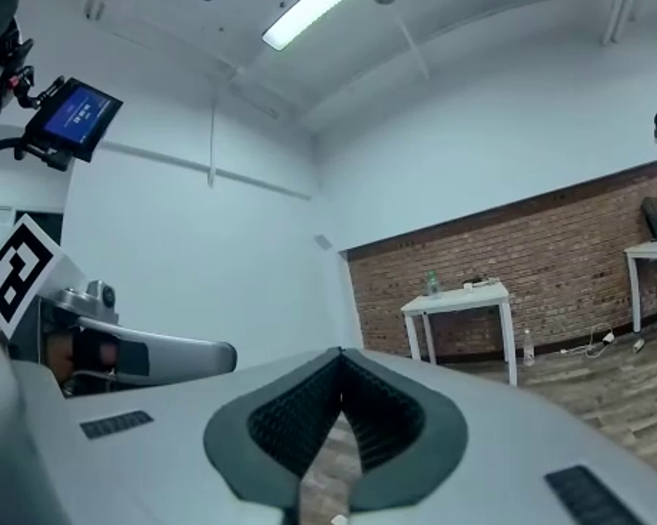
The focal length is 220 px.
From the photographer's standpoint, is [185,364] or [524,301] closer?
[185,364]

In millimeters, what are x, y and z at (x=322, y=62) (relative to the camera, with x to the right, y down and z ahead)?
(-92, -2146, 1775)

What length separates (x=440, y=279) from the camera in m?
2.006

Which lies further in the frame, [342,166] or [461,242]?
[342,166]

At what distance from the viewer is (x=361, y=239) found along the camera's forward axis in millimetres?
2403

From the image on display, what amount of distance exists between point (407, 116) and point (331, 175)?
116.0 cm

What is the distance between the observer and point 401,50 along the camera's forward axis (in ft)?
4.973

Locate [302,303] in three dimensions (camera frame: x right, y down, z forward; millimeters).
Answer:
(-266, 430, 2212)

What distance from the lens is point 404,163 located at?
2.043m

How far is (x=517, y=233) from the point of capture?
153.4cm

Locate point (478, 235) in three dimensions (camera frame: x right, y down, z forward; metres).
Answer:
(1.415, -0.239, 1.758)

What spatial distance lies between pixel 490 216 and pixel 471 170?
46.6 cm

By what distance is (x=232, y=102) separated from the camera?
184.6 centimetres

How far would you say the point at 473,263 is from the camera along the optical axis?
1802 millimetres

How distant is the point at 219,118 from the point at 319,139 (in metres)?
1.426

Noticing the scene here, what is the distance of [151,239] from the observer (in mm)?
1241

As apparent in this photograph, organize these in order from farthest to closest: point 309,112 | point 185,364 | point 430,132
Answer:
point 309,112, point 430,132, point 185,364

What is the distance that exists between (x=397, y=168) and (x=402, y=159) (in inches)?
4.35

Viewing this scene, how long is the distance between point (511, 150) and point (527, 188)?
0.372 meters

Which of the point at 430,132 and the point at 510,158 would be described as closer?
the point at 510,158

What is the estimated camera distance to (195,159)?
1534mm

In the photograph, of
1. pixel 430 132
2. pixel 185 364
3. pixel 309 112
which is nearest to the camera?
pixel 185 364

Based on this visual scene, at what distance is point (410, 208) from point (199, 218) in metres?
1.910
